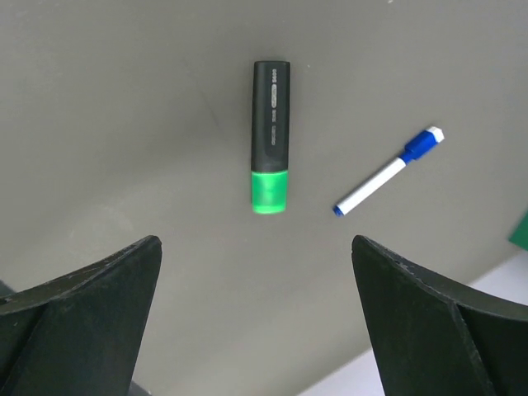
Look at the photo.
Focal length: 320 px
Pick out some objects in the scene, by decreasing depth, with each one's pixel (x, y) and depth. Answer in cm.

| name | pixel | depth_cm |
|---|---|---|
| green object | [520, 236] | 37.5 |
| blue and white marker | [426, 140] | 26.9 |
| green object | [269, 190] | 23.5 |
| black and green highlighter | [271, 81] | 20.7 |

